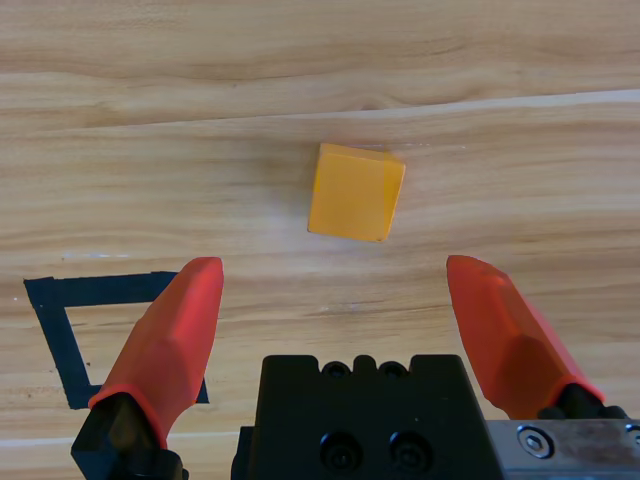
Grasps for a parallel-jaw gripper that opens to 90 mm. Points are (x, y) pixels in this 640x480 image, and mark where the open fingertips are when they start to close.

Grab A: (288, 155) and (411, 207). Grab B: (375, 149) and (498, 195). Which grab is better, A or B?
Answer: A

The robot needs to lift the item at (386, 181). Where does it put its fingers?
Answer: [[292, 175], [406, 195]]

